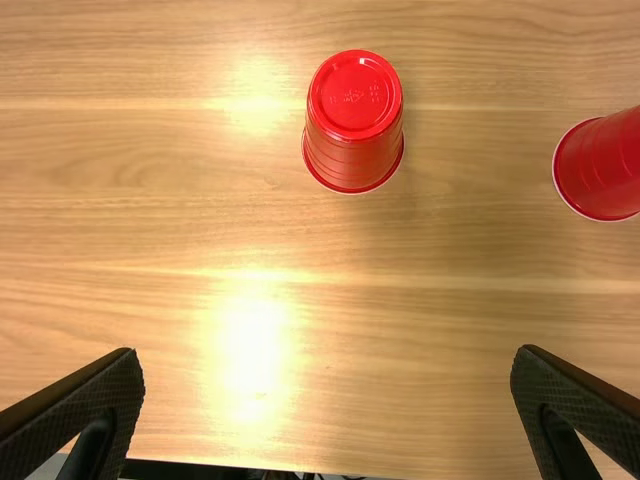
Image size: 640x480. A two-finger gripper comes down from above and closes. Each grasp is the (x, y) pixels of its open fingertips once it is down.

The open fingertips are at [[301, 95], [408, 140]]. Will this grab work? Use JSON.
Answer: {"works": true}

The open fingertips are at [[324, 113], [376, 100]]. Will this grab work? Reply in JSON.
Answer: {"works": false, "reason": "too_narrow"}

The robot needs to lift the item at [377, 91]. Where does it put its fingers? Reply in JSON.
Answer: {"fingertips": [[294, 122], [410, 132]]}

